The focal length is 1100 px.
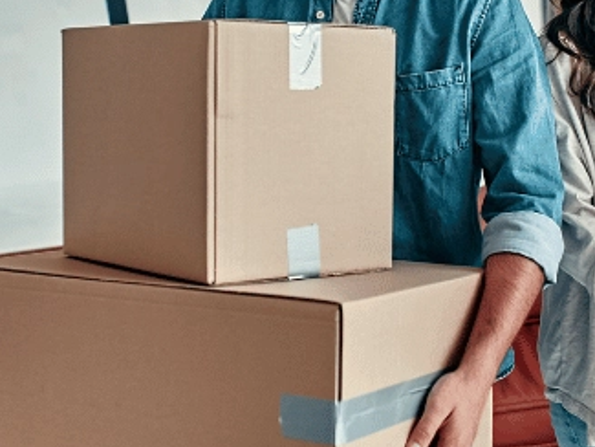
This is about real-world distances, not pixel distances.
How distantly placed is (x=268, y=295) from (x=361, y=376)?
0.10 m

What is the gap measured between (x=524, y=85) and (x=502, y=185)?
111mm

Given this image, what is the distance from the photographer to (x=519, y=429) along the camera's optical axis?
2.01 metres

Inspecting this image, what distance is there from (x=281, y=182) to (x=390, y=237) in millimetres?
149

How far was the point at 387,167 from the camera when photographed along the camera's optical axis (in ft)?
3.39

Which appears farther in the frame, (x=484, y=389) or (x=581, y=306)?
(x=581, y=306)

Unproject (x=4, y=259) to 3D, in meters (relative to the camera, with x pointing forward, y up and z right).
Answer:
(1.13, -0.03, -0.29)

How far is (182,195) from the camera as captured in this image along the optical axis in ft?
3.06

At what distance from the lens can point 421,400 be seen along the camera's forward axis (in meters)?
0.99

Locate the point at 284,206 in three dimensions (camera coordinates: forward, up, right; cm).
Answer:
(96, 2, -1)

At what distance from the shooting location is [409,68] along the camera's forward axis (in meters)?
1.17

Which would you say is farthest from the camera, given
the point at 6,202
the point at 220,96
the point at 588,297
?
the point at 6,202

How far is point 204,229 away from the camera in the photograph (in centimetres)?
92

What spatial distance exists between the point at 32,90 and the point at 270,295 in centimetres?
347

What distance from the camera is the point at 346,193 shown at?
1004 mm

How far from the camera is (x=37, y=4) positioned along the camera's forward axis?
13.5ft

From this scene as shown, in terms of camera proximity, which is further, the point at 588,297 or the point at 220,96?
the point at 588,297

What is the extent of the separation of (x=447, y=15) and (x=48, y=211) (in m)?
3.30

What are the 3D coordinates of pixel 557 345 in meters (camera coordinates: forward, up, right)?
(1.34, -0.15, 0.32)

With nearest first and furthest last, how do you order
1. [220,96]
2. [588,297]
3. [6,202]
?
[220,96]
[588,297]
[6,202]

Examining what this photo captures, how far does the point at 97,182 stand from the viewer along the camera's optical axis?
3.41ft

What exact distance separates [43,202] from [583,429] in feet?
10.5
